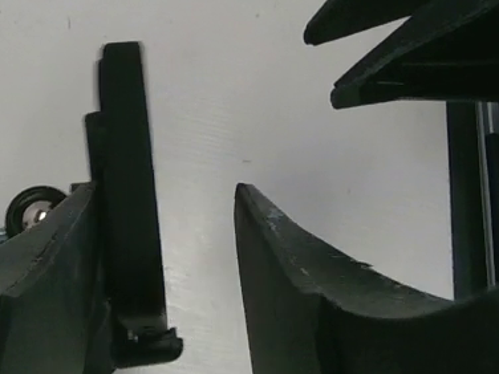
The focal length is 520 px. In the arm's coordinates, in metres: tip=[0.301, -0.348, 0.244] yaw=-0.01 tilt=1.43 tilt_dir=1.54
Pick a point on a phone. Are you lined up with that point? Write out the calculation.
Phone: pixel (124, 154)
Spot straight below the gripper: (136, 338)
Offset right in the image ≈ -0.013 m
Offset up in the image ≈ 0.002 m
Image right, in the arm's axes = (cos(yaw), sin(yaw)) = (cos(-0.01), sin(-0.01)) = (1.000, -0.010)
Image up, in the arm's axes = (-sin(yaw), cos(yaw)) = (0.010, 1.000)
Move = offset right × image right + offset up × image up = -0.013 × (1.000, -0.010) + 0.002 × (0.010, 1.000) = (-0.013, 0.002) m
New position = tip + move = (0.301, -0.348) + (-0.013, 0.002) = (0.288, -0.346) m
Length of the move = √((-0.013)² + 0.002²) = 0.013 m
Lined up (within 0.02 m)? 0.013 < 0.02, so yes
